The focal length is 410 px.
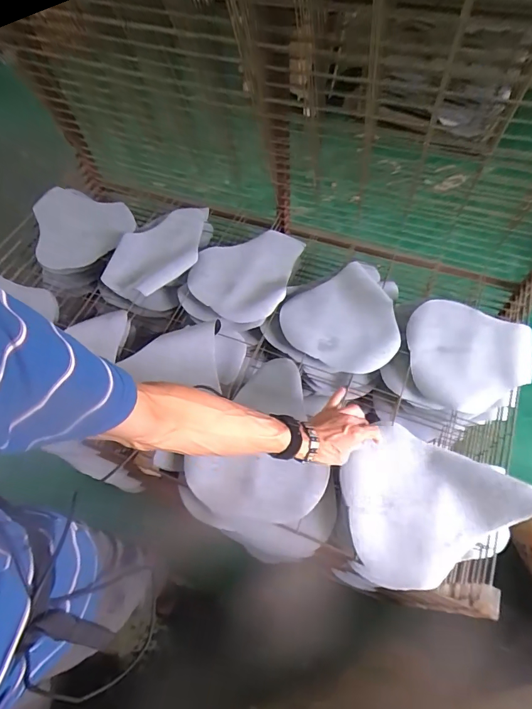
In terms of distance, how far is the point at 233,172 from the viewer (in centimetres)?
97.5

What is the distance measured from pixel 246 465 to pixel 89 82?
0.867m

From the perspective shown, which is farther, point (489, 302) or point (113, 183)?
point (113, 183)

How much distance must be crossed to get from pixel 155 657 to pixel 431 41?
5.097 ft

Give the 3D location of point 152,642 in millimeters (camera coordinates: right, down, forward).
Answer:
(-335, 854, 1206)

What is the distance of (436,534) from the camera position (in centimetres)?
64.5

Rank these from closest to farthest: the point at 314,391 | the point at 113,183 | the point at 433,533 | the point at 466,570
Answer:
the point at 433,533 → the point at 466,570 → the point at 314,391 → the point at 113,183

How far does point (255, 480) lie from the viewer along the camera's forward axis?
27.81 inches

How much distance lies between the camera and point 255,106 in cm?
75.3

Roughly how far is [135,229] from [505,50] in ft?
2.722

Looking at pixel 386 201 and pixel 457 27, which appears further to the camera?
pixel 386 201

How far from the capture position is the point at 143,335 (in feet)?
3.301

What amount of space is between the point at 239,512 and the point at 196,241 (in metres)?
0.643

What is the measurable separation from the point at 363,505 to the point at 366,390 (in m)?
0.244

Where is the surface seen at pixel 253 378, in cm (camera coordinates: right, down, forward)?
(-2.6, 5.1, 85.4)

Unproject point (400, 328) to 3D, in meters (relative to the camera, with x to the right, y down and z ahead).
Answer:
(0.288, -0.056, 0.873)

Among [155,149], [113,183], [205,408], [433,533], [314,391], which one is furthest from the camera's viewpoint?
[113,183]

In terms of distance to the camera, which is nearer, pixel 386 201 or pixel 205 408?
pixel 205 408

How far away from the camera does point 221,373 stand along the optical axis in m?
0.902

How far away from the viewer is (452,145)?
68.6 centimetres

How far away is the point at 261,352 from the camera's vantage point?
2.938 feet

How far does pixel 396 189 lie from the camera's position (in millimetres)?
848

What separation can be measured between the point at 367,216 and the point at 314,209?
133mm
